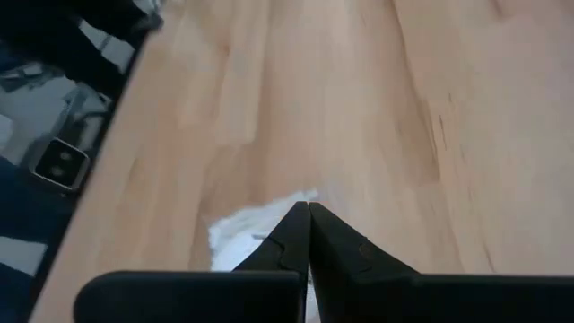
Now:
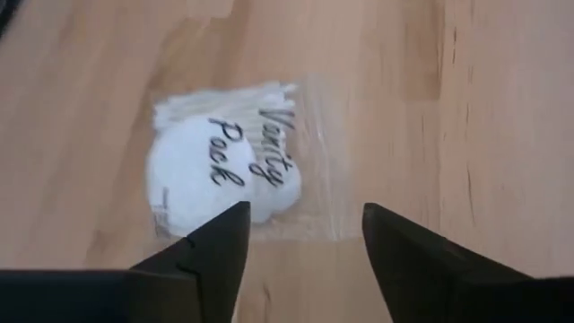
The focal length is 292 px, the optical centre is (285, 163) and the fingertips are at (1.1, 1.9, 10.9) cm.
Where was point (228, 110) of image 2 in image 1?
[266, 223]
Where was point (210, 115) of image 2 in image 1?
[253, 230]
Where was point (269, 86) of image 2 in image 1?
[295, 195]
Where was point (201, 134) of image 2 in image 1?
[248, 248]
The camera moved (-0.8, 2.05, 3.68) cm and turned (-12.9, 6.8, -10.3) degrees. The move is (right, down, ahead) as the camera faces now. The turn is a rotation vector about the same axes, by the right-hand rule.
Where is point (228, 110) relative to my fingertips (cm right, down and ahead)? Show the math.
Same point in image 1: (266, 223)
Lens distortion: small
Corrected for the turn = (266, 223) rotated by (12.9, -6.8, 10.3) degrees = (227, 150)
Disparity in y = 150 − 110 = 40 px
Pixels from centre = 150 − 163 = -13 px
Depth = (focal length × move down − pixels from centre × move ahead) / disparity = (292 × 2.05 − (-13) × 3.68) / 40 = (598.6 − (-47.84)) / 40 = 646.44 / 40 = 16.2 cm
Right of the camera = (x − centre x) × depth / focal length = (228 − 285) × 16.2 / 292 = -3.2 cm
Down from the camera = (y − centre y) × depth / focal length = (110 − 163) × 16.2 / 292 = -2.9 cm
From the fingertips = (right, down, depth) − fingertips = (-3.2, -2.9, 16.2) − (1.1, 1.9, 10.9) = (-4.3, -4.8, 5.3) cm
Between the fingers? no
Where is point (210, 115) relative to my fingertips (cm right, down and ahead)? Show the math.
Same point in image 1: (253, 230)
Lens distortion: small
Corrected for the turn = (253, 230) rotated by (12.9, -6.8, 10.3) degrees = (213, 154)
Disparity in y = 154 − 115 = 39 px
Pixels from centre = 154 − 163 = -9 px
Depth = (focal length × move down − pixels from centre × move ahead) / disparity = (292 × 2.05 − (-9) × 3.68) / 39 = (598.6 − (-33.12)) / 39 = 631.72 / 39 = 16.2 cm
Right of the camera = (x − centre x) × depth / focal length = (210 − 285) × 16.2 / 292 = -4.2 cm
Down from the camera = (y − centre y) × depth / focal length = (115 − 163) × 16.2 / 292 = -2.7 cm
From the fingertips = (right, down, depth) − fingertips = (-4.2, -2.7, 16.2) − (1.1, 1.9, 10.9) = (-5.3, -4.6, 5.3) cm
Between the fingers? no
